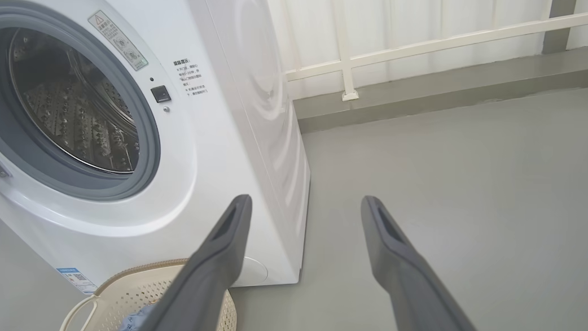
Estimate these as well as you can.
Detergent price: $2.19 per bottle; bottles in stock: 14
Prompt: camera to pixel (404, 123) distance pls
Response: 110.7 cm.

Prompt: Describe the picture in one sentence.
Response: A gripper is held over a grey floor beside a white front-loading washing machine, with a laundry basket in front of it and a white railing behind.

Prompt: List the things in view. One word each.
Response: washer, basket, railing, floor, gripper, cloth

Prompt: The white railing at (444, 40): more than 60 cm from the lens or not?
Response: Yes.

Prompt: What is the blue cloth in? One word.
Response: Basket

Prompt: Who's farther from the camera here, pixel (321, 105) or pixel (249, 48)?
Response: Pixel (321, 105).

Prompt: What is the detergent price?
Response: The detergent costs $2.19 per bottle.

